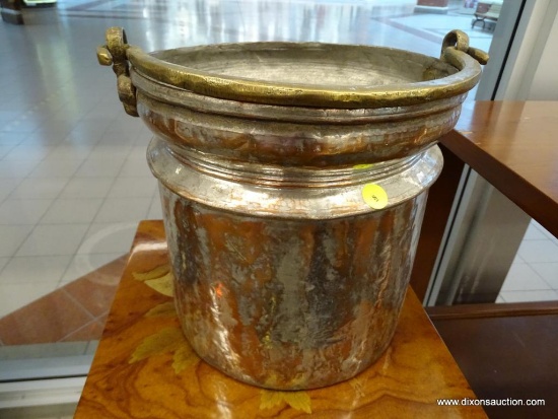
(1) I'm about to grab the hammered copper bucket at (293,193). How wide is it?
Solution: 28.4 centimetres
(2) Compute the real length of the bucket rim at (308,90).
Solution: 24.2 centimetres
